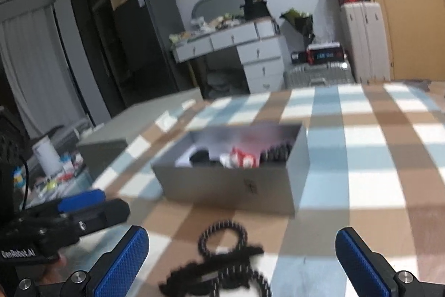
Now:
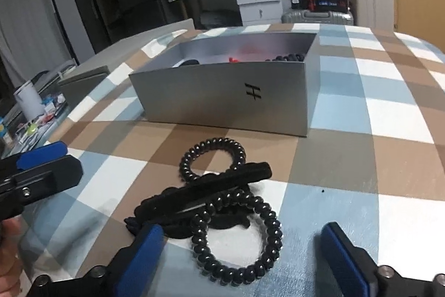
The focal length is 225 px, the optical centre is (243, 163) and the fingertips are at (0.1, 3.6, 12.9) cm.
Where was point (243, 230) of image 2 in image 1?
[245, 290]
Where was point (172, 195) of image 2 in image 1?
[194, 268]
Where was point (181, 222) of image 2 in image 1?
[201, 287]
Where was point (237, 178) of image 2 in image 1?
[240, 257]
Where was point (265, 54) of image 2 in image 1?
[262, 143]
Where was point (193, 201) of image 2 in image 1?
[209, 272]
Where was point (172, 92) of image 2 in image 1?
[187, 183]
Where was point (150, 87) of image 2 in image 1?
[169, 177]
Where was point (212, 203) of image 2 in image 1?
[222, 275]
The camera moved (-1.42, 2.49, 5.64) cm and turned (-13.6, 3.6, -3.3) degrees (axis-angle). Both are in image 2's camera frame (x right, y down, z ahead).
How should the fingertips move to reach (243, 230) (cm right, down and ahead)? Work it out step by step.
Same point in image 1: (245, 290)
Lens distortion: large, but it mostly cancels out here
With the camera's turn undone = (245, 290) rotated by (13.6, -3.6, 3.3) degrees = (226, 227)
Parallax in x = 226 − 243 = -17 px
Pixels from centre = 226 − 243 = -17 px
Depth = (focal length × move right − pixels from centre × move ahead) ÷ parallax = (225 × (-1.42) − (-17) × 5.64) ÷ (-17) = (-319.5 − (-95.88)) ÷ (-17) = -223.62 ÷ (-17) = 13.2 cm
Right of the camera = (x − centre x) × depth ÷ focal length = (243 − 243) × 13.2 ÷ 225 = 0.0 cm
Down from the camera = (y − centre y) × depth ÷ focal length = (230 − 163) × 13.2 ÷ 225 = 3.9 cm
From the fingertips = (right, down, depth) − fingertips = (0.0, 3.9, 13.2) − (0.1, 3.6, 12.9) = (-0.1, 0.3, 0.3) cm
Between the fingers? yes
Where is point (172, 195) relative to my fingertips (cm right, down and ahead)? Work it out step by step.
Same point in image 1: (194, 268)
Lens distortion: too large to triangulate
Depth ≈ 14.0 cm
Right of the camera ≈ -4.6 cm
Down from the camera ≈ 2.1 cm
From the fingertips = (right, down, depth) − fingertips = (-4.6, 2.1, 14.0) − (0.1, 3.6, 12.9) = (-4.7, -1.5, 1.1) cm
Between the fingers? maybe
